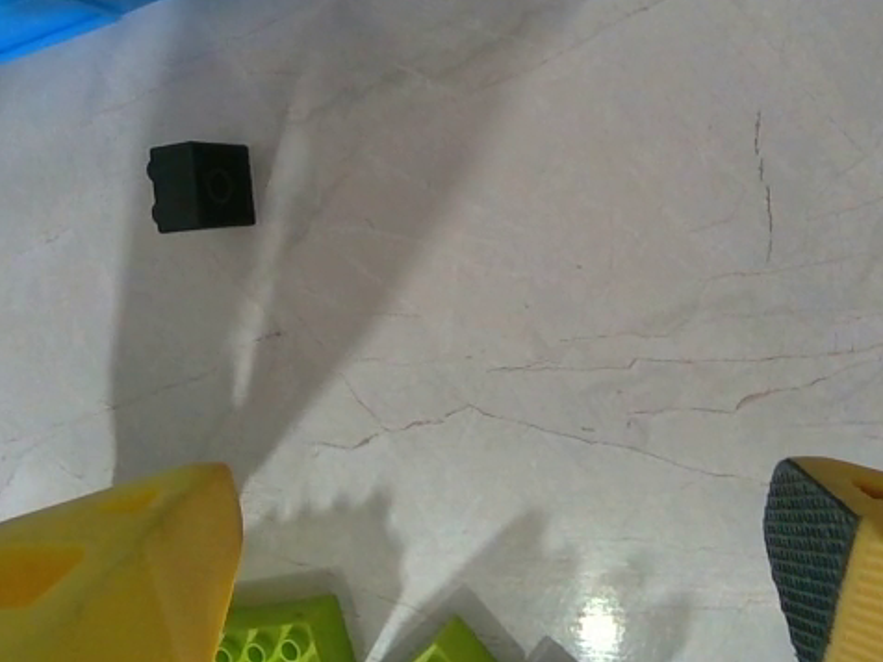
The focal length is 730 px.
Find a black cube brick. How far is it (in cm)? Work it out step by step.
Position in the image: (201, 178)
Edge pixels: (154, 190), (250, 180)
Size in the image = sqrt((250 - 154)^2 + (190 - 180)^2) = 97 px
Actual size: about 3.5 cm
Depth = focal length * actual size / size in the image = 730 * 3.5 / 97 = 26.3 cm
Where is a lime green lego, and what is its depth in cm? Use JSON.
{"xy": [297, 633], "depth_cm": 26.6}
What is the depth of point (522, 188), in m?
0.25
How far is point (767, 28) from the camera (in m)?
0.22
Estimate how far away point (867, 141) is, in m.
0.21
